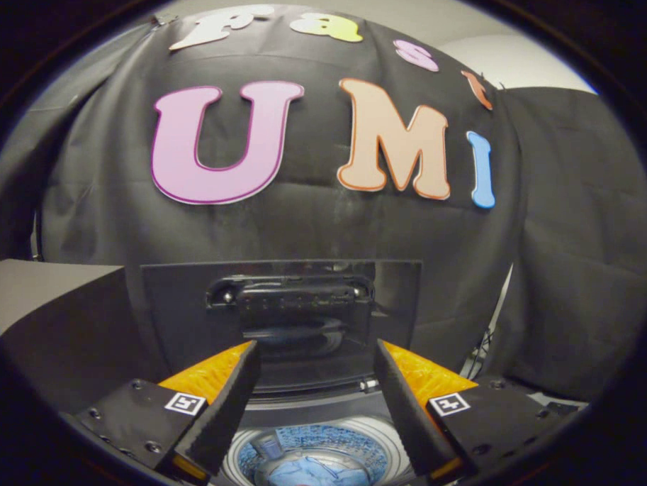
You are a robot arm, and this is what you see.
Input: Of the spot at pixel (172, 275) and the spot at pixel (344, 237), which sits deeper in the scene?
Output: The spot at pixel (344, 237) is more distant.
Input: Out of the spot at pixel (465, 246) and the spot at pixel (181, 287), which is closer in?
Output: Looks like the spot at pixel (181, 287).
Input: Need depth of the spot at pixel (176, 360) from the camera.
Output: Around 22.3 cm.
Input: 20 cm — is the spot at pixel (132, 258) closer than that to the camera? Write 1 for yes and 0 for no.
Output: 0
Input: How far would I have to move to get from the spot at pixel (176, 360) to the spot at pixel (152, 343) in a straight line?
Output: 20.4 cm
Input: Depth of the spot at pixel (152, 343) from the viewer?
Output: Looks like 33.7 cm.
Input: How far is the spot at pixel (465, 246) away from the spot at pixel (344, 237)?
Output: Roughly 39.1 cm in a straight line.
